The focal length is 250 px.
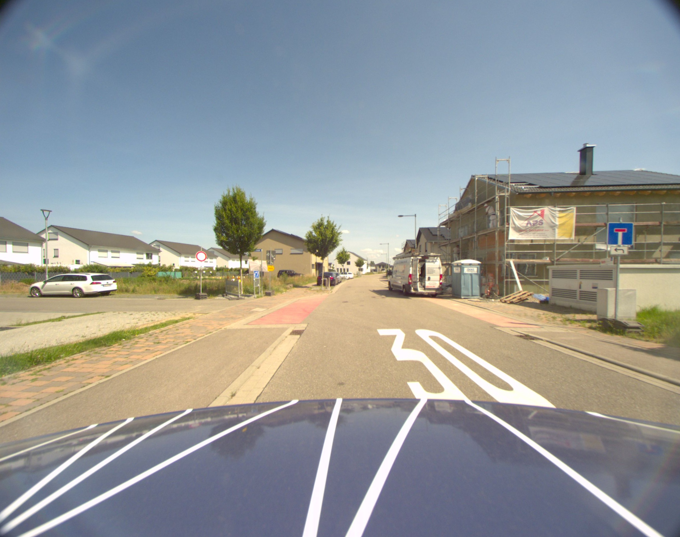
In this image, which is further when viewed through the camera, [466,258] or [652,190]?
[466,258]

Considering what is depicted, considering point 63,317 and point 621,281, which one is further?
point 63,317

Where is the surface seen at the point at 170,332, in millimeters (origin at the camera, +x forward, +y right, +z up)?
(6749, -4605, -1756)

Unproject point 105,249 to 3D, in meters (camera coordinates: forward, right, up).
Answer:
(43.97, -41.20, 3.25)

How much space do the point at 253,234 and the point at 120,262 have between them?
48.1m

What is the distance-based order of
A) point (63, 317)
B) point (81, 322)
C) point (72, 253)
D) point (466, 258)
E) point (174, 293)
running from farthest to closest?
point (72, 253)
point (466, 258)
point (174, 293)
point (63, 317)
point (81, 322)

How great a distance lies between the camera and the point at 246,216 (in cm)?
1397

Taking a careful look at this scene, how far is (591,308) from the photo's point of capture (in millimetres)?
9185

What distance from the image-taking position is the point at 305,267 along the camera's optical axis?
43.8m

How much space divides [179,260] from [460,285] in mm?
65412

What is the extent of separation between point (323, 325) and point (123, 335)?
5264 mm

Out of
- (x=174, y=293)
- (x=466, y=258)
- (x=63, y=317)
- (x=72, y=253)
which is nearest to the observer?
(x=63, y=317)

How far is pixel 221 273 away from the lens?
5712cm

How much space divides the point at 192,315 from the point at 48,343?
3.82 m

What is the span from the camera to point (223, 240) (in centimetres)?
1368

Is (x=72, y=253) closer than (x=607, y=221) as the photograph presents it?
No

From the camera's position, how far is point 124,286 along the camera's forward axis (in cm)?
1730

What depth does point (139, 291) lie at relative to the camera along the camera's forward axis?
16903 mm

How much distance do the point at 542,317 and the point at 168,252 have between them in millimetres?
72070

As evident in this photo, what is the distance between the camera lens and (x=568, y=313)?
32.1ft

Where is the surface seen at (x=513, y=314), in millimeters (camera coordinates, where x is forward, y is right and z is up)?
(10064, 7002, -1851)

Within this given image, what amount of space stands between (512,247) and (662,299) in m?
7.06

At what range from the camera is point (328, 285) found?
22.7m
